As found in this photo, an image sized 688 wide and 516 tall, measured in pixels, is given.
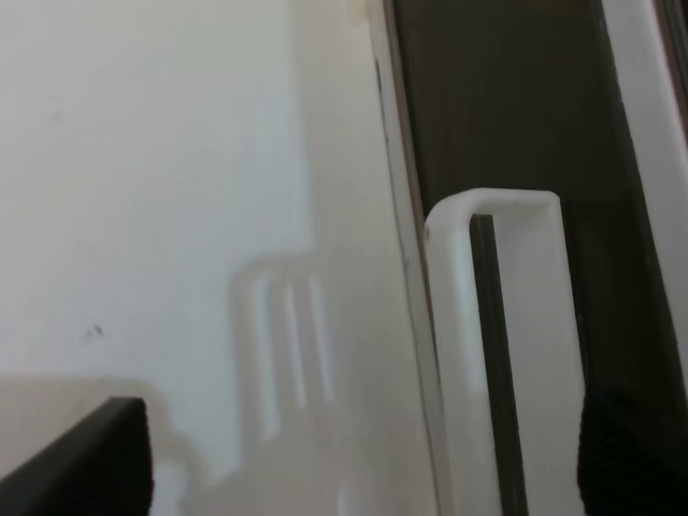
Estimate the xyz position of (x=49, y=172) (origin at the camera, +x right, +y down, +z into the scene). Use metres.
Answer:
(-0.070, -0.022, 0.158)

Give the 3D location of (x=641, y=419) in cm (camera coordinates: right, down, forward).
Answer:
(4.6, 2.4, 10.1)

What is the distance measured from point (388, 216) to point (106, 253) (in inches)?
3.26

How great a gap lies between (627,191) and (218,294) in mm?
101

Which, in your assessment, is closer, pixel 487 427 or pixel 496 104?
pixel 487 427

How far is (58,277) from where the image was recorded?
15.4 cm

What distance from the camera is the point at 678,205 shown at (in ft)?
0.399

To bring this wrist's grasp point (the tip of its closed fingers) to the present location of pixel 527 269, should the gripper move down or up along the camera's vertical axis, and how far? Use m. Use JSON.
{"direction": "up", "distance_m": 0.029}

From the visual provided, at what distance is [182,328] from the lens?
0.541 feet

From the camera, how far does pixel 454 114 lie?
180mm

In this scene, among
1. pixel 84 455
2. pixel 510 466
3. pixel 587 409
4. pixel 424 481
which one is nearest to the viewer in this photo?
pixel 84 455

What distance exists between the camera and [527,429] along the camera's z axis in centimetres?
15.4

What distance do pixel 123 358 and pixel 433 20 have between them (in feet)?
0.409

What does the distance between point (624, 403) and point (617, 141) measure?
58mm

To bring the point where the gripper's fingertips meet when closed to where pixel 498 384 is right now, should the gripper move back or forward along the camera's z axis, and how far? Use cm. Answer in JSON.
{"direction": "forward", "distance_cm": 3.5}

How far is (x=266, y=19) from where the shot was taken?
0.631 feet

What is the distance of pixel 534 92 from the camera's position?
15.6 centimetres

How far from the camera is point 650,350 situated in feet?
0.432

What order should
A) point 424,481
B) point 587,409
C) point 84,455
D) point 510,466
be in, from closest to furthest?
point 84,455 → point 587,409 → point 510,466 → point 424,481

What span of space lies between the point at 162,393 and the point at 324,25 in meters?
0.119

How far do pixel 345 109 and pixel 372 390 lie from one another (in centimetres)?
8.5

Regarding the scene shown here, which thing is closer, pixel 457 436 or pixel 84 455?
pixel 84 455

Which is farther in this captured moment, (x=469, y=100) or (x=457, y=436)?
(x=469, y=100)

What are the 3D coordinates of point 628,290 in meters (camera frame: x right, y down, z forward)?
(0.059, 0.006, 0.135)

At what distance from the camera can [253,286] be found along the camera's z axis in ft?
0.576

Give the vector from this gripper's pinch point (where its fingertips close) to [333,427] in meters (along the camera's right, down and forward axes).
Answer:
(-0.007, 0.015, 0.059)

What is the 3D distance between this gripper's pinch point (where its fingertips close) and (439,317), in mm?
27
